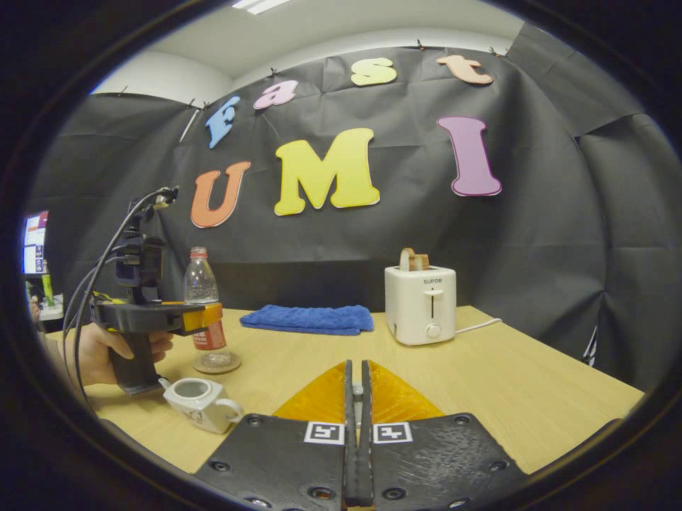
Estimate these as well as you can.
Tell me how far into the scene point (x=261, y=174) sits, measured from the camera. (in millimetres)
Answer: The camera is 793 millimetres from point (x=261, y=174).
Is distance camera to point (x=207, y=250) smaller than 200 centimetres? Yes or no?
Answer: yes
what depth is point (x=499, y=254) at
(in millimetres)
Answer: 523 millimetres from the camera.
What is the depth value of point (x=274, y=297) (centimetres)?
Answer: Roughly 74.2 centimetres from the viewpoint.
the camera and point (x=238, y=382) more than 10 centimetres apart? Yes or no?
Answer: yes
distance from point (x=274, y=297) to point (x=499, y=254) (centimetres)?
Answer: My estimate is 72.3 centimetres.
